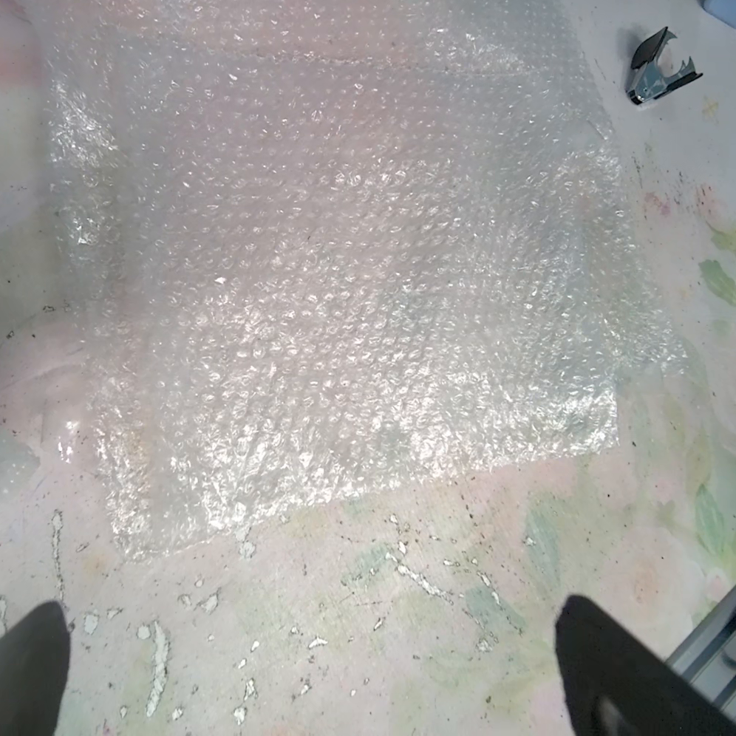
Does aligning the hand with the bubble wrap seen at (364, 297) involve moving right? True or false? true
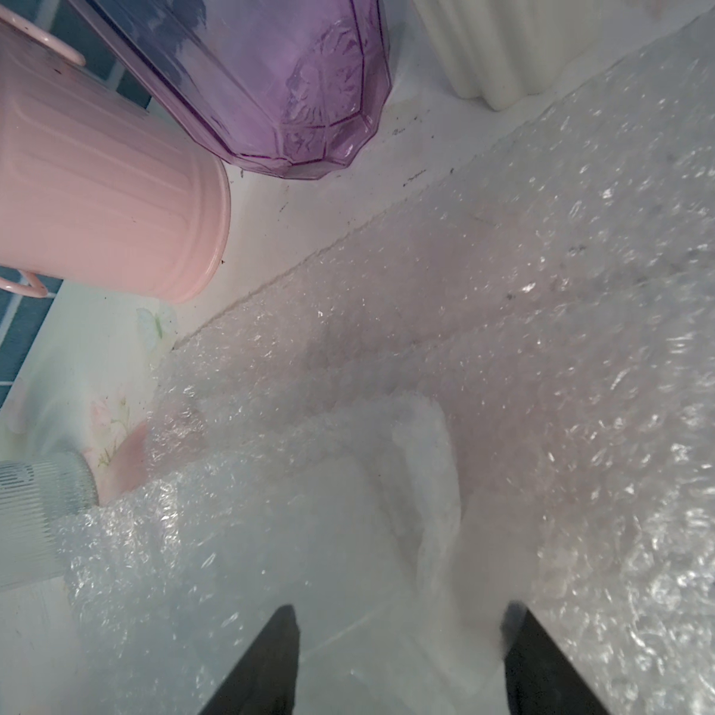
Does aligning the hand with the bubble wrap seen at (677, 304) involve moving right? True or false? true
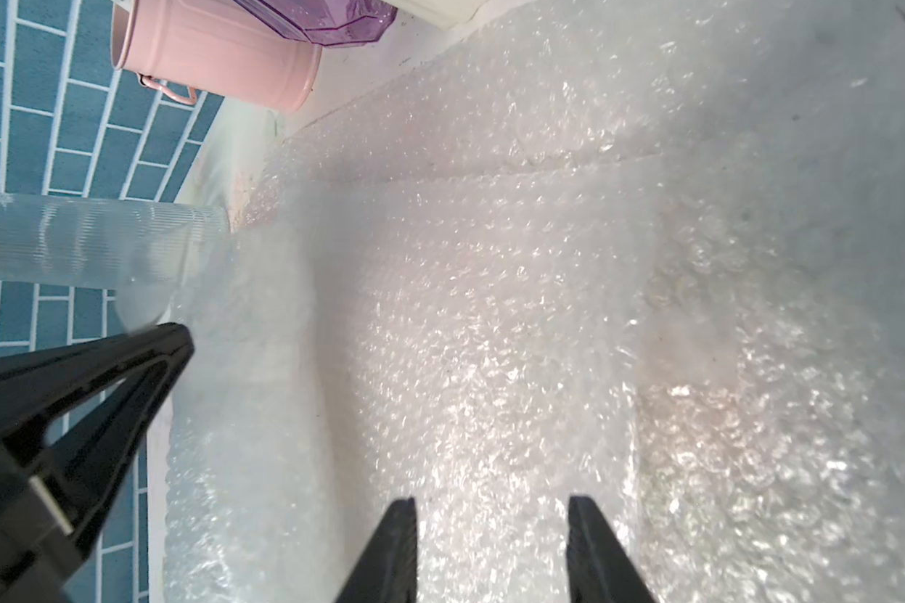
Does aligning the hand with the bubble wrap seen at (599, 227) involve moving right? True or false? true
